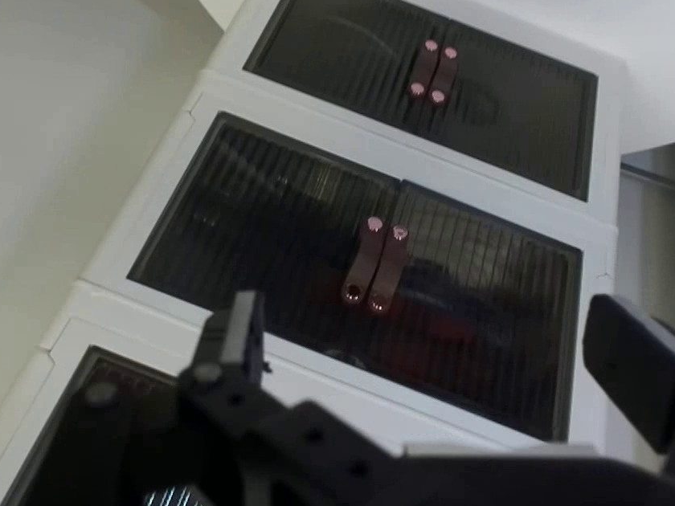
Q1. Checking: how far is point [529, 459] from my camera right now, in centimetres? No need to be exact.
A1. approximately 10 centimetres

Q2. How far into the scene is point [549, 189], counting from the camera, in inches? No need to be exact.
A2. approximately 22 inches

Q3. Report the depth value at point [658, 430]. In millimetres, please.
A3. approximately 134 millimetres

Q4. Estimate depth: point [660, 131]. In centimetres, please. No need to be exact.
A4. approximately 75 centimetres

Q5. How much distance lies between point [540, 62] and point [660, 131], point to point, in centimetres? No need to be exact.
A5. approximately 21 centimetres

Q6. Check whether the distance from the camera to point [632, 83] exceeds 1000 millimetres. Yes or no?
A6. no

